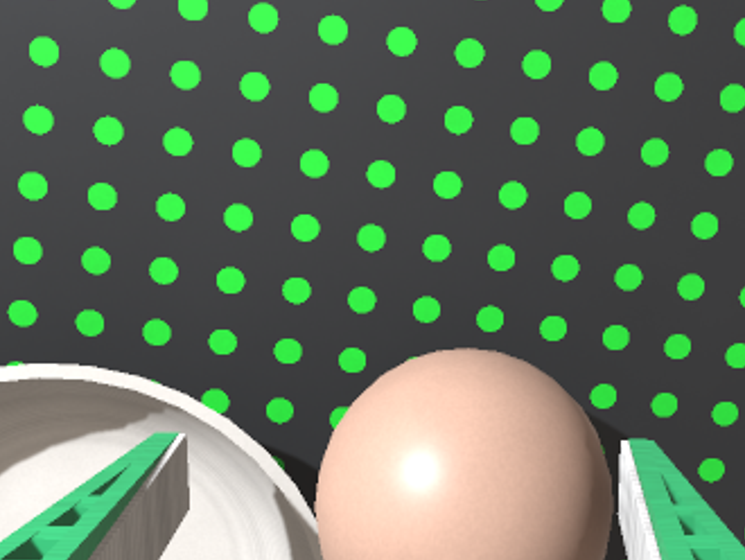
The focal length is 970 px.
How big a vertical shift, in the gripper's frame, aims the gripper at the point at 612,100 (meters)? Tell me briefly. About 0.065 m up.
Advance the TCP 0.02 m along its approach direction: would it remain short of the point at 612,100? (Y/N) Y
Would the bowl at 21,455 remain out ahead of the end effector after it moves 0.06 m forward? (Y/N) N
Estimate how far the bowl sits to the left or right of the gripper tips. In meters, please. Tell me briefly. Roughly 0.084 m to the left for the bowl.
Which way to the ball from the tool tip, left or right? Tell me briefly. The answer is right.
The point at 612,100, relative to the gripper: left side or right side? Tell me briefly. Right for the point at 612,100.
